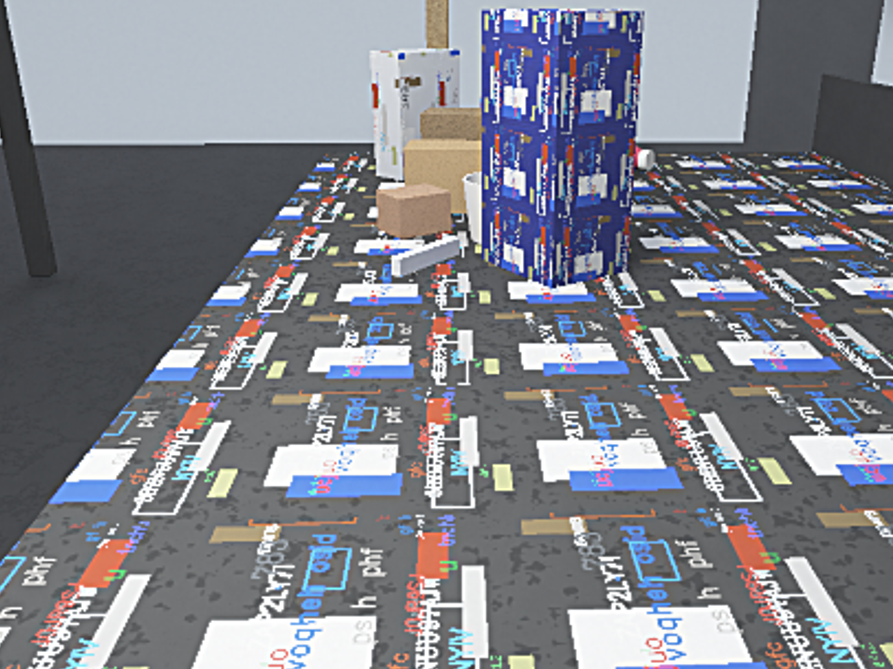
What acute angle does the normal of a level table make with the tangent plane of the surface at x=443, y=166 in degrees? 0
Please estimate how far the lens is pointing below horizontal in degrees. 21
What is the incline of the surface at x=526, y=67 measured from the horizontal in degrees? 90
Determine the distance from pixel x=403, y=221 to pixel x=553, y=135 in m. 0.261
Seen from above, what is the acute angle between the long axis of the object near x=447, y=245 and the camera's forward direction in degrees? 38
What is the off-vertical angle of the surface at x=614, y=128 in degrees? 0
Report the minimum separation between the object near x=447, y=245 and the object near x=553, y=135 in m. 0.031
